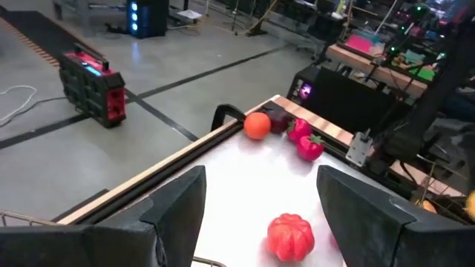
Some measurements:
Sideways adjustment for the ribbed red tomato at x=291, y=241? A rough figure will do. Reply in plain English. Probably 71 millimeters to the right.
How far vertically does the ribbed red tomato at x=291, y=241 sit from the gripper's forward line, in the gripper's own frame? A rough figure will do. Reply in plain English. Approximately 234 millimeters down.
Along the gripper's pointing direction, would the ribbed red tomato at x=291, y=241 lie beyond a 140 millimeters advance? (Y/N) Y.
